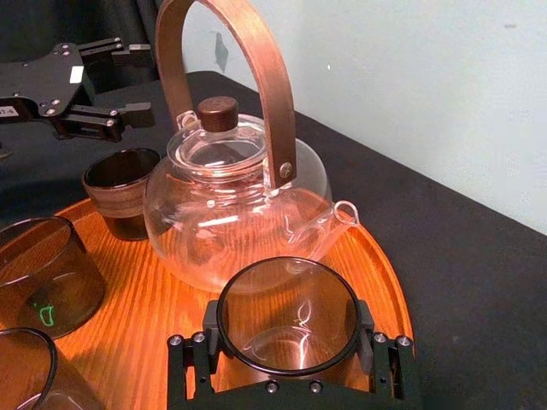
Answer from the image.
Q: The point at (69, 229) vs the point at (367, 352): how much deeper into the scene is the first?
A: roughly 97 mm
Q: How far does the tray at (137, 333) lie from the point of view of this shot?
A: roughly 236 mm
Q: The tray at (137, 333) is how far from the point at (69, 229)?
A: roughly 92 mm
Q: Answer this for the image: the point at (531, 60) closer to the camera than the point at (246, 241)?
A: no
Q: Give me the range from the camera to the point at (90, 302).
A: roughly 248 mm
Q: please estimate depth for the point at (93, 394)
A: roughly 191 mm
Q: I want to know how far the point at (488, 169) is from the camera.
A: roughly 317 mm
